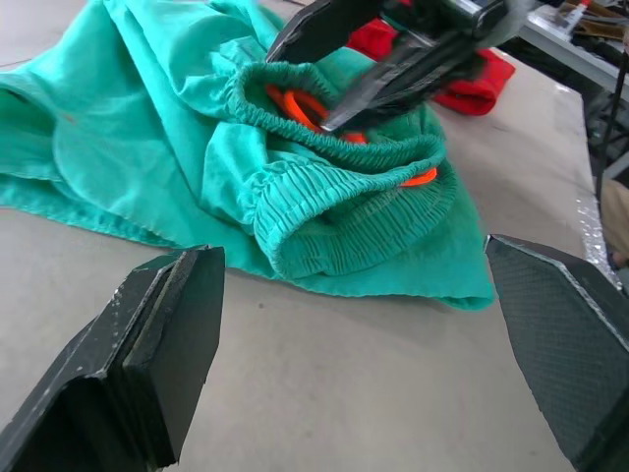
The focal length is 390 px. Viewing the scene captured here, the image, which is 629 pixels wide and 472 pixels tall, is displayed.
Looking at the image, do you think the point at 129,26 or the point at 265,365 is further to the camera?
the point at 129,26

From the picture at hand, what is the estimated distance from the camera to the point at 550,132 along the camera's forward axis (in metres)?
0.453

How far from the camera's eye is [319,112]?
189mm

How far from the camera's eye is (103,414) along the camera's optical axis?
5.6cm

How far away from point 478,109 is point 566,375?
37.0cm

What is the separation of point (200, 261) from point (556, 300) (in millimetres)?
70

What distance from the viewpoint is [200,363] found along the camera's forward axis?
7.9 cm

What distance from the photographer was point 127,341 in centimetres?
6.0

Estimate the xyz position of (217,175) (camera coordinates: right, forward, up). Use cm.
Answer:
(-4.0, 15.8, 2.4)

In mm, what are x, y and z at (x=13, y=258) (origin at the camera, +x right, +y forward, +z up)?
(-107, 135, -8)

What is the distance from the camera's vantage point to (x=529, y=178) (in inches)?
13.72

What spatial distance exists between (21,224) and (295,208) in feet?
0.338

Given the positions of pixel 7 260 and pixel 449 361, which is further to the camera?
pixel 449 361

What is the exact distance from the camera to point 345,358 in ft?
0.526

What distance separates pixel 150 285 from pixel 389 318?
13.2cm

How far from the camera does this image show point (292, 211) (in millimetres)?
141

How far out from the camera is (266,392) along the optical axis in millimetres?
140

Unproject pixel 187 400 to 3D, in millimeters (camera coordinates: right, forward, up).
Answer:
(-23, 70, -30)

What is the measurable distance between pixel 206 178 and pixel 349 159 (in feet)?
0.207

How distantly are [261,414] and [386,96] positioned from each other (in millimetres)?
137
